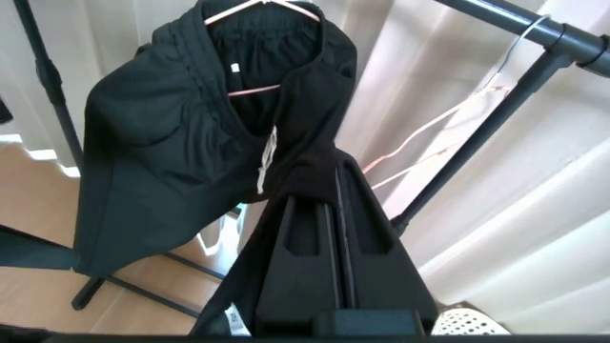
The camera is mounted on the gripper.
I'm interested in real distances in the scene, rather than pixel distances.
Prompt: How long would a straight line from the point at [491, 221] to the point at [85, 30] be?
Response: About 1127 millimeters

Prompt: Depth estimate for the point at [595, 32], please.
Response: About 505 millimeters

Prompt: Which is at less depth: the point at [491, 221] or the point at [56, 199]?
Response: The point at [491, 221]

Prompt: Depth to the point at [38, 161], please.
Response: About 1391 millimeters

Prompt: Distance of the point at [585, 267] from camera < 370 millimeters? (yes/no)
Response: No

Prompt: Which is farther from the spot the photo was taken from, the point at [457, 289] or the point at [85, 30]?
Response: The point at [457, 289]

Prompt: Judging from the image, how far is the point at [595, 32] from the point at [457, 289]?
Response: About 794 millimeters

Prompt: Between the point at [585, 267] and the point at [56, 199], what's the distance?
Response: About 1851 millimeters

